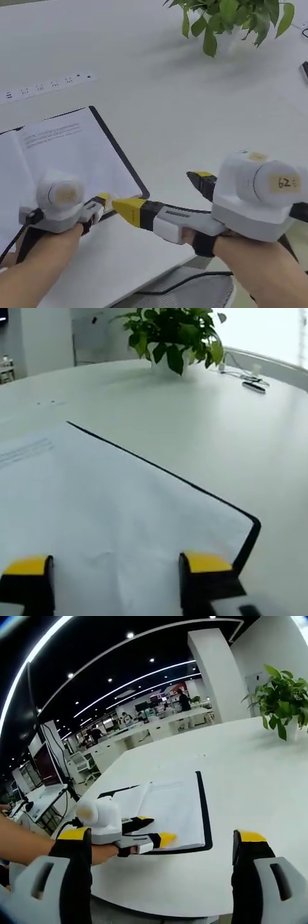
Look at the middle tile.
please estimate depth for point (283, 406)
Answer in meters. Around 0.566 m.
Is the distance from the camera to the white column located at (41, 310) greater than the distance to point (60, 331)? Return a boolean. False
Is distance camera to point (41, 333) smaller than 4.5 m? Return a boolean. True
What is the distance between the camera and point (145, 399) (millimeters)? Looks like 434 mm.
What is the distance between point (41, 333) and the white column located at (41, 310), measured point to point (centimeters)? 34.5 cm
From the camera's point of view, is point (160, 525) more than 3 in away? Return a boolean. True
